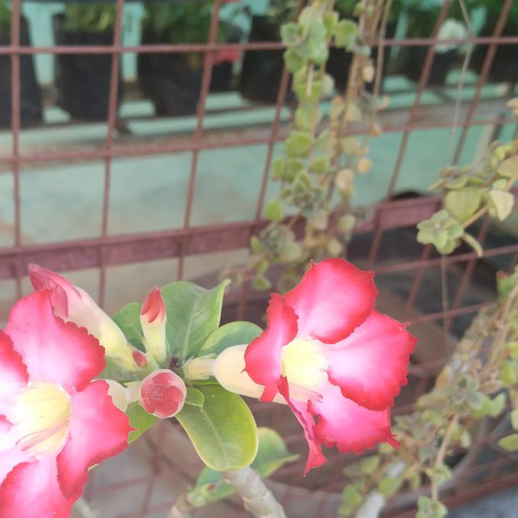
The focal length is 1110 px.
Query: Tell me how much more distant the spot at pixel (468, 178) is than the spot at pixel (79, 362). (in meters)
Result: 0.173
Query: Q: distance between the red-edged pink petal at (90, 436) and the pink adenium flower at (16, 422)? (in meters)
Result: 0.027
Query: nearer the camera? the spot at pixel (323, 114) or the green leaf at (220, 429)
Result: green leaf at (220, 429)
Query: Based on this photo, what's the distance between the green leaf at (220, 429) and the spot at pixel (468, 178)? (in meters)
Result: 0.194
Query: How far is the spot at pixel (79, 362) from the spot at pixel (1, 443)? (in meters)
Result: 0.036
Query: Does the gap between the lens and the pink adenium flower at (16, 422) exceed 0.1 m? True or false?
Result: true
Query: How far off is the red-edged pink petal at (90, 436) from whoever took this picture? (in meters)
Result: 0.307
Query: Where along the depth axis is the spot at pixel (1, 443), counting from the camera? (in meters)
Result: 0.320
